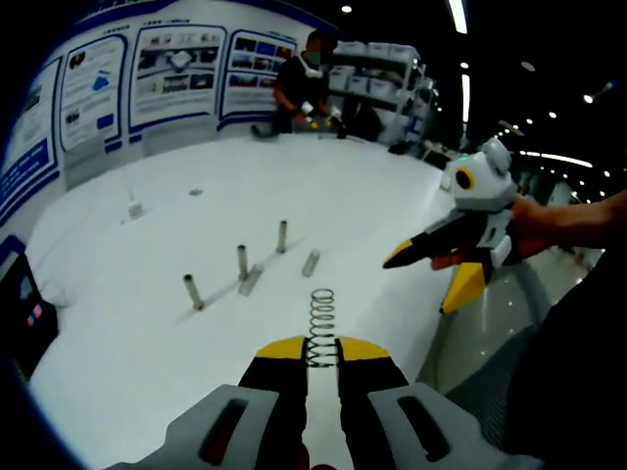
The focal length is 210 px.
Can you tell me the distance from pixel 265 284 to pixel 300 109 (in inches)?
53.69

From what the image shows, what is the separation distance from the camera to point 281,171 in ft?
2.133

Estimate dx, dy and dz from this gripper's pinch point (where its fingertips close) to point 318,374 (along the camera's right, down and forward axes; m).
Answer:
(-0.001, 0.091, 0.081)

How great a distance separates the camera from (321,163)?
0.809 m

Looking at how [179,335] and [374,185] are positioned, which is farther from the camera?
[374,185]

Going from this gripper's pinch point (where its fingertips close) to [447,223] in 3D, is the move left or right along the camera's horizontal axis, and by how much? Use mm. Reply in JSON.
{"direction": "right", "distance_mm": 157}

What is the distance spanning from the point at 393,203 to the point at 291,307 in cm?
48.0

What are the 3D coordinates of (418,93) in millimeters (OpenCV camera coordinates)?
(1530, -2199, 2266)

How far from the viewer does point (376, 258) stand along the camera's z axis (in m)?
0.378

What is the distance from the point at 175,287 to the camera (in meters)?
0.246

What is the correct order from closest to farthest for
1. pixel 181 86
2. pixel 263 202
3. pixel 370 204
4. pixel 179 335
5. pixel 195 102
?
pixel 179 335, pixel 263 202, pixel 370 204, pixel 181 86, pixel 195 102

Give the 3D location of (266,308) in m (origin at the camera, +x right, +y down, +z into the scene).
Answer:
(-0.065, 0.090, 0.256)

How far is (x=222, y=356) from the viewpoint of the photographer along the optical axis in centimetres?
19.1

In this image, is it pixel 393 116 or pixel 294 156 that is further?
pixel 393 116

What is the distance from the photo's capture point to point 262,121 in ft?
7.379

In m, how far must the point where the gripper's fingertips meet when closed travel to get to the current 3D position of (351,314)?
0.166

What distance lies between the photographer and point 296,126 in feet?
4.535

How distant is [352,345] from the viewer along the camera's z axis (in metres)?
0.093

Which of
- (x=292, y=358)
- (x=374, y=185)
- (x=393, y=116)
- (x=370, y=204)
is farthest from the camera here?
(x=393, y=116)

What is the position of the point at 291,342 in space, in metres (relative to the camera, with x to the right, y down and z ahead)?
(-0.013, 0.052, 0.096)

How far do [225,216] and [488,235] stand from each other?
0.437m

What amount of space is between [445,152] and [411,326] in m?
5.934

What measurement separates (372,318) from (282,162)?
65.5cm

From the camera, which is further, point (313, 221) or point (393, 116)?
point (393, 116)

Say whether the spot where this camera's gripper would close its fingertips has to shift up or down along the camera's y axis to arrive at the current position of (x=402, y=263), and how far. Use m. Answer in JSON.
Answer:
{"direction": "up", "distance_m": 0.028}

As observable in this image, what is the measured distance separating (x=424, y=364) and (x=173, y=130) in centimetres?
121.6

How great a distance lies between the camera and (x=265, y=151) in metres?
0.843
